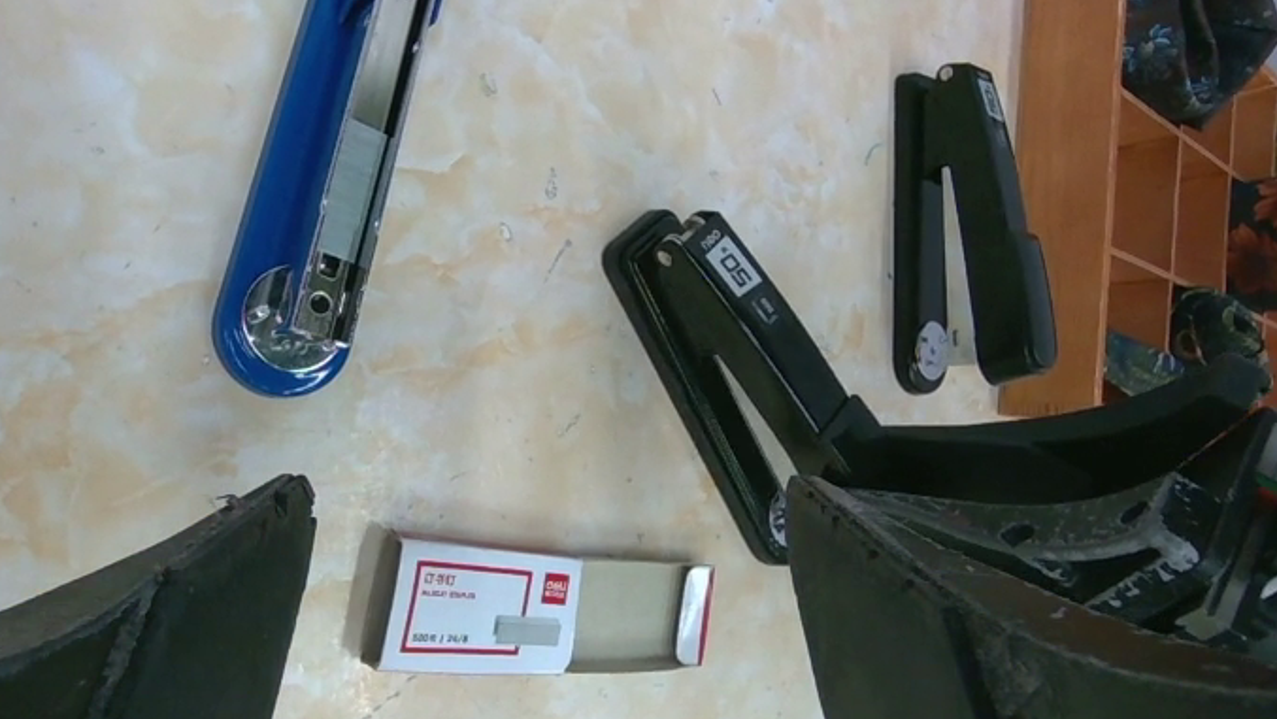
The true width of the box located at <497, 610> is 4 centimeters.
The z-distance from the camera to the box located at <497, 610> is 25 centimeters.
